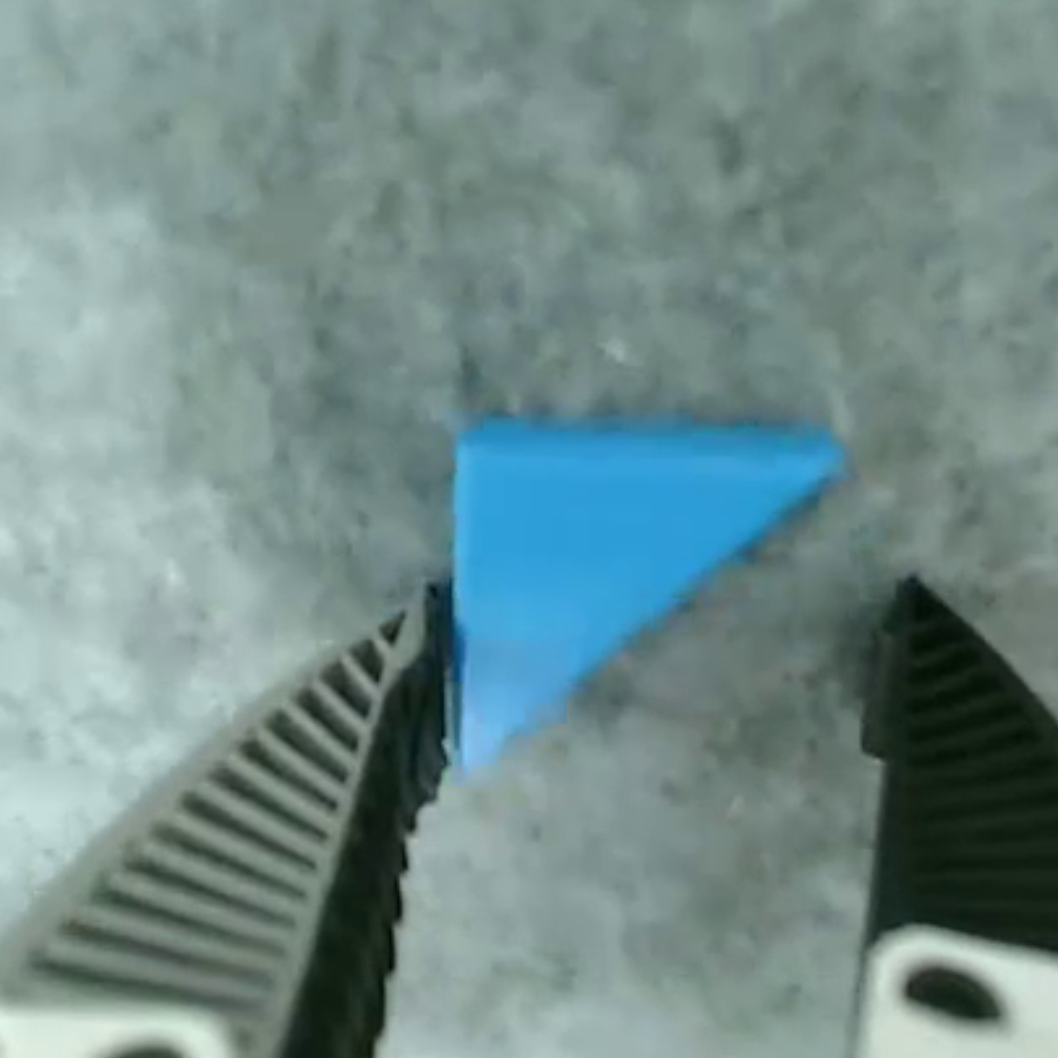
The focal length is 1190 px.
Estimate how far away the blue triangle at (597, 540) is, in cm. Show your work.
Real size ≈ 2.3 cm
Opposite edges: (498, 422), (659, 614)
Size in pixels = √((659 - 498)² + (614 - 422)²) = 251 px
Depth = focal length · real size / size in pixels = 1190 · 2.3 / 251 = 10.9 cm
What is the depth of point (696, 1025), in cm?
13.5
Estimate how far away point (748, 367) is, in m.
0.11
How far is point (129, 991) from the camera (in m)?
0.08
